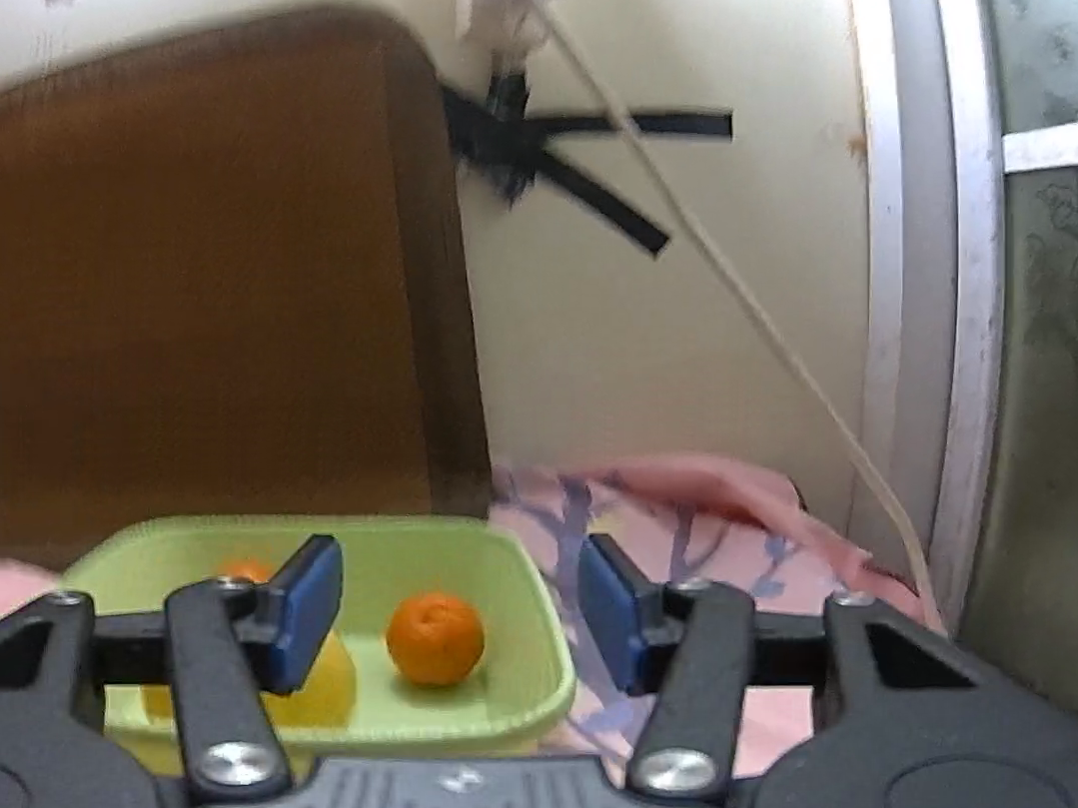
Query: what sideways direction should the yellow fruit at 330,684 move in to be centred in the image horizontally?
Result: right
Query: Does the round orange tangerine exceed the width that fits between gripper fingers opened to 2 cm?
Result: yes
